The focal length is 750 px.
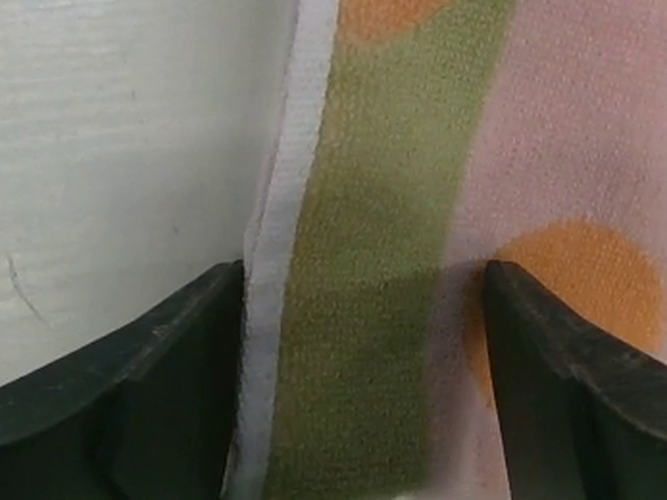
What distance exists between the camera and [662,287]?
0.15 m

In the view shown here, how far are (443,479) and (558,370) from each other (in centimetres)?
7.3

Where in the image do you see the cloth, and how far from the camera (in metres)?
(639, 106), 0.136 metres

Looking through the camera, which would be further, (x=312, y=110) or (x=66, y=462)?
(x=312, y=110)

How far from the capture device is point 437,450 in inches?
6.01

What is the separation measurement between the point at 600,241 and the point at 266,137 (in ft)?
0.22

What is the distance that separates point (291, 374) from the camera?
14.1 cm

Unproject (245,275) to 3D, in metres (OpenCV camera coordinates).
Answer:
(-0.016, 0.005, 0.141)

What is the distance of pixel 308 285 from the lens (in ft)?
0.45

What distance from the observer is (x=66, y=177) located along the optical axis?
0.14 metres

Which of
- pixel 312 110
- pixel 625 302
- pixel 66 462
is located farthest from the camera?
pixel 625 302

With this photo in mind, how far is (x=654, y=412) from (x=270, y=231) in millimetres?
76

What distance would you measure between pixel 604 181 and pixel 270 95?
0.07 metres

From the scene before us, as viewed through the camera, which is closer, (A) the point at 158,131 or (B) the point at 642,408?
(B) the point at 642,408

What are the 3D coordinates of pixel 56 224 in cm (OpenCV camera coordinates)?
(-5.1, -0.5, 14.3)

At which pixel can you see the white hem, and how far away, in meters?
[266, 279], 0.136 meters

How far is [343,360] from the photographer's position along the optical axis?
0.468ft

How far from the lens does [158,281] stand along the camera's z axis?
14.9 centimetres

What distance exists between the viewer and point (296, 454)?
144 millimetres
